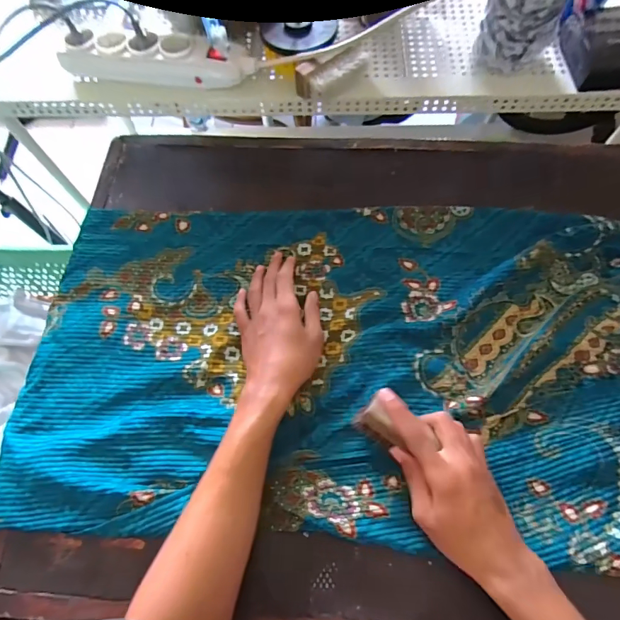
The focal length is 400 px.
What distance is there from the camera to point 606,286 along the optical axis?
47.2 cm

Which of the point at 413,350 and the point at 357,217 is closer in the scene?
the point at 413,350

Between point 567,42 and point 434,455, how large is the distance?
535 millimetres

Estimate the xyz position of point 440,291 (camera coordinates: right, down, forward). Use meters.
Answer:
(0.163, -0.023, 0.499)

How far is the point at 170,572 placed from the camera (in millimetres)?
341

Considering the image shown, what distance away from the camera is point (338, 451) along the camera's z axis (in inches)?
17.22

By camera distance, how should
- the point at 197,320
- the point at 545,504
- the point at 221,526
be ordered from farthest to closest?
the point at 197,320 → the point at 545,504 → the point at 221,526

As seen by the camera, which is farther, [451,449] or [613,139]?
[613,139]

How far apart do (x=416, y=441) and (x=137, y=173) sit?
0.517m

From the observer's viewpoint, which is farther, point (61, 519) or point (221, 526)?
point (61, 519)

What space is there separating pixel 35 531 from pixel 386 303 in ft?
1.506

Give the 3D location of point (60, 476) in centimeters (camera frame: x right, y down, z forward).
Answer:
(-25.8, 17.2, 41.4)

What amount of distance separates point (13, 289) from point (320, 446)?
2.462ft

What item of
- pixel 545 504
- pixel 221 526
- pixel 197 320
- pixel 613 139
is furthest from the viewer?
pixel 613 139

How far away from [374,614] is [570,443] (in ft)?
0.956

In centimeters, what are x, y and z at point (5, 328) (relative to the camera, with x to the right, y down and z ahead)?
(-58.3, 3.6, 76.7)

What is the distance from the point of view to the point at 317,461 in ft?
1.417

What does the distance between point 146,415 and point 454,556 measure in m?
0.339

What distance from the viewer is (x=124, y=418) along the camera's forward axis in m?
0.448

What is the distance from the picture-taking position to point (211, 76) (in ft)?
1.636

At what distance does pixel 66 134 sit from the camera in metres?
1.371

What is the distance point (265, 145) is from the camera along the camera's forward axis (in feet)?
1.937

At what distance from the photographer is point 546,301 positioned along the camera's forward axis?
1.588 ft
